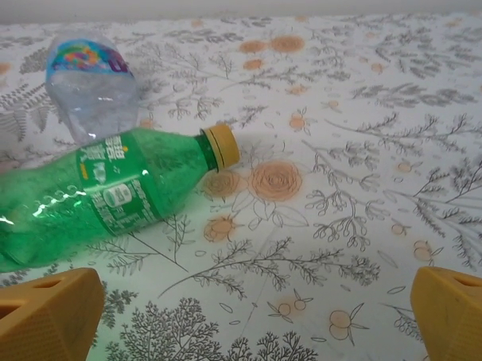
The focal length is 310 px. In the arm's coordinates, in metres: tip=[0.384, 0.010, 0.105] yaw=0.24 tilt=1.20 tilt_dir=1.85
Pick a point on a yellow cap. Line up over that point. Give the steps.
Yellow cap: pixel (219, 134)
Where the gripper would land: (272, 353)
Error right in the picture ~ -0.028 m
Error up in the picture ~ 0.120 m
Picture right, in the arm's axes = (cos(yaw), sin(yaw)) = (cos(0.24), sin(0.24)) = (0.971, 0.238)
Picture up, in the arm's axes = (-sin(yaw), cos(yaw)) = (-0.238, 0.971)
Move = error right * picture right + error up * picture up = -0.028 * (0.971, 0.238) + 0.120 * (-0.238, 0.971) = (-0.056, 0.110) m
New position = tip + move = (0.384, 0.010) + (-0.056, 0.110) = (0.328, 0.120) m
Length of the move = sqrt((-0.056)**2 + 0.110**2) = 0.123 m
Lined up before the move (within 0.02 m)? 0.123 >= 0.02, so no
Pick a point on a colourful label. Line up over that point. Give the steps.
Colourful label: pixel (117, 184)
Where the gripper would land: (272, 353)
Error right in the picture ~ -0.081 m
Error up in the picture ~ 0.073 m
Picture right, in the arm's axes = (cos(yaw), sin(yaw)) = (cos(0.24), sin(0.24)) = (0.971, 0.238)
Picture up, in the arm's axes = (-sin(yaw), cos(yaw)) = (-0.238, 0.971)
Move = error right * picture right + error up * picture up = -0.081 * (0.971, 0.238) + 0.073 * (-0.238, 0.971) = (-0.096, 0.052) m
New position = tip + move = (0.384, 0.010) + (-0.096, 0.052) = (0.288, 0.062) m
Length of the move = sqrt((-0.096)**2 + 0.052**2) = 0.109 m
Lined up before the move (within 0.02 m)? 0.109 >= 0.02, so no
